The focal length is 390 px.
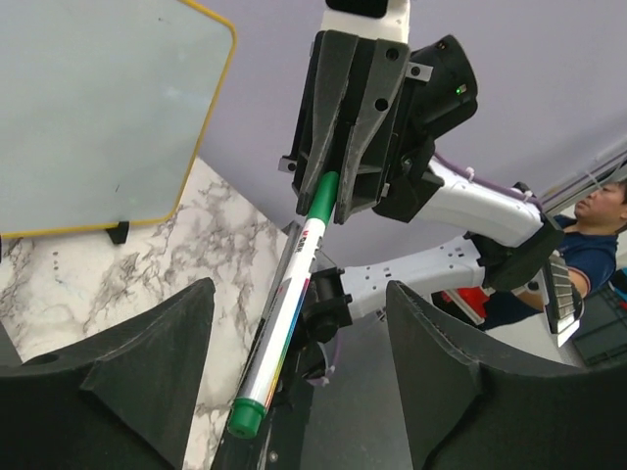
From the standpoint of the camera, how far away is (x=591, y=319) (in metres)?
2.156

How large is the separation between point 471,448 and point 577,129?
2.568ft

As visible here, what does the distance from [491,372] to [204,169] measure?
0.738 meters

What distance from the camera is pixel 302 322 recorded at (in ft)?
1.815

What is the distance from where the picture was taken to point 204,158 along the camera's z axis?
2.607ft

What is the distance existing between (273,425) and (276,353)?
44.4cm

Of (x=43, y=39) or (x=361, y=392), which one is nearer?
(x=43, y=39)

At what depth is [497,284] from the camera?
52.4cm

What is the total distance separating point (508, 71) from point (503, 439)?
2.348ft

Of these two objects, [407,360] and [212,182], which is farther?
[212,182]

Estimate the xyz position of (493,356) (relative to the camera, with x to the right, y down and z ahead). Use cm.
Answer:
(3.6, 2.4, 7.7)

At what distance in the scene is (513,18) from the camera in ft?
1.941

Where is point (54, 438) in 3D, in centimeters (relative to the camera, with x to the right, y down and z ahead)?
(-4.1, 3.1, 6.0)

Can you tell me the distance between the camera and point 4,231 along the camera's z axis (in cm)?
37.5

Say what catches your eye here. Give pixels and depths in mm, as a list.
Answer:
- green-ended silver marker [284, 313]: 138 mm

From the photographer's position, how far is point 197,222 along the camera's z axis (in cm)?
63.7

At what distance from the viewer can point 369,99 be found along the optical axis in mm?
222

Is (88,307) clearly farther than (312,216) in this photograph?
Yes
